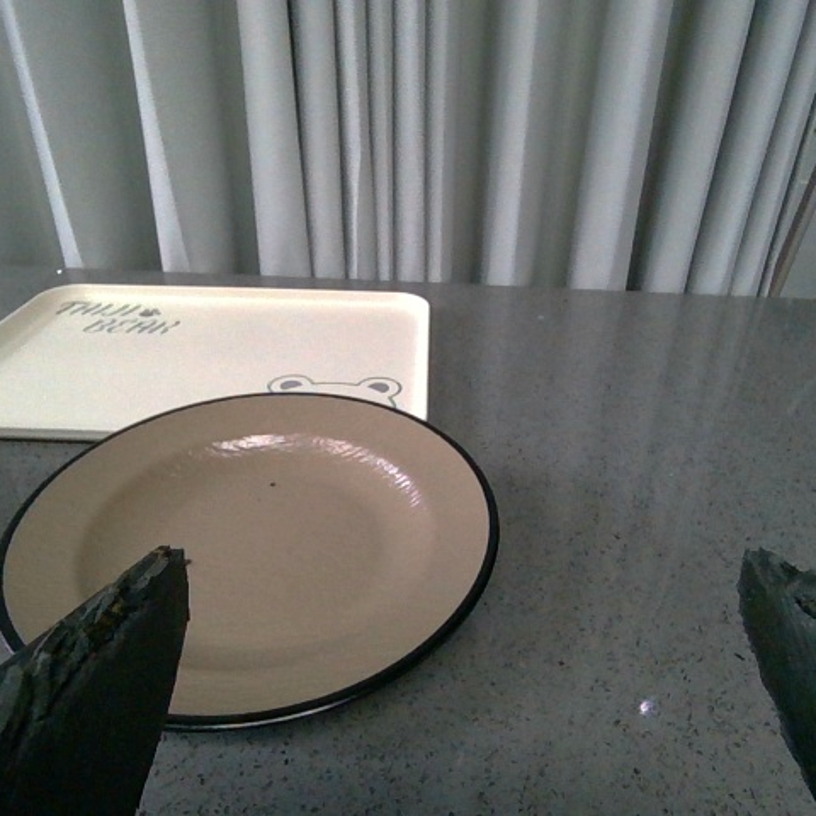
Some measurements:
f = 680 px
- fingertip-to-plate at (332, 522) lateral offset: 4cm left
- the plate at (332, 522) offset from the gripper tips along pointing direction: 19cm
